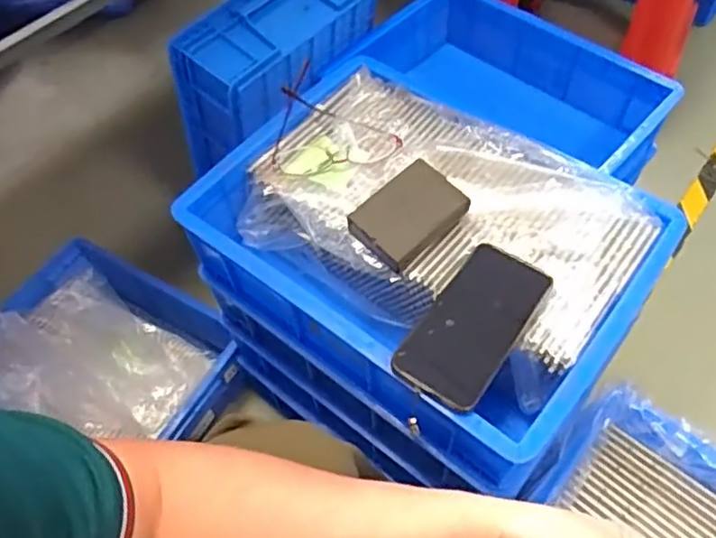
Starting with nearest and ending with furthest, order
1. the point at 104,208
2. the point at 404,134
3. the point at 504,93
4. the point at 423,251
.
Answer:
the point at 423,251 → the point at 404,134 → the point at 504,93 → the point at 104,208

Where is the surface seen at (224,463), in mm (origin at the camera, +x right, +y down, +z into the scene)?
(-76, 112, 361)

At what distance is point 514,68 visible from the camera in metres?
0.992

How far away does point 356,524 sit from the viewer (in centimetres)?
34.9

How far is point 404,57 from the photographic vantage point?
996mm

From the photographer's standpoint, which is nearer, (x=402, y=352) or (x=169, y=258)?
(x=402, y=352)

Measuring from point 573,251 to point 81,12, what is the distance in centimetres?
117.2

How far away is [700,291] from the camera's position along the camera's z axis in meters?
1.032

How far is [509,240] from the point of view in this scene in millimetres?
601

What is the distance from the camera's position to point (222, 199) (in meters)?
0.666

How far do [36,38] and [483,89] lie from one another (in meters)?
0.887

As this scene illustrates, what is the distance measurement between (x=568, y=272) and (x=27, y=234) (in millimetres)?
1054

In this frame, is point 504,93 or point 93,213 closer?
point 504,93

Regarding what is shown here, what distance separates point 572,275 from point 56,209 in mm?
1015

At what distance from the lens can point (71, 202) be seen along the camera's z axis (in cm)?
120.6

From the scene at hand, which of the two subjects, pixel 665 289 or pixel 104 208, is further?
pixel 104 208

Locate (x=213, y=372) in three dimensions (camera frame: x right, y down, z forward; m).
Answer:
(-0.194, 0.139, 0.842)

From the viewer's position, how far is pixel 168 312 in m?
0.963

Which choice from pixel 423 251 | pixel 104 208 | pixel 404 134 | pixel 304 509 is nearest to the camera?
pixel 304 509

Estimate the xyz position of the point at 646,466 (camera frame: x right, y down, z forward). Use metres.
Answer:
(0.316, 0.216, 0.688)

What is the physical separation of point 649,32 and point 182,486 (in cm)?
98.4

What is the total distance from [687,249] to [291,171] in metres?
0.764

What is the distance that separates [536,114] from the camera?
1019 mm
